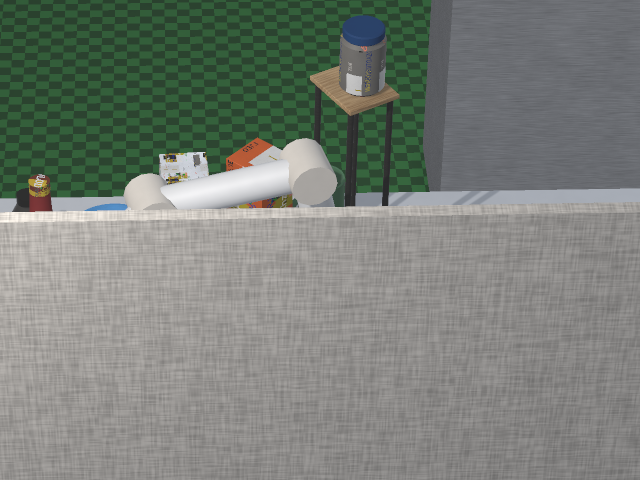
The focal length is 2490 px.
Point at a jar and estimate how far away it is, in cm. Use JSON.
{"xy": [362, 56], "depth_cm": 344.2}
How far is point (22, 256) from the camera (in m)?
2.973
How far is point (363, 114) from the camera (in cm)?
520.0
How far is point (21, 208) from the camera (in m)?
3.618
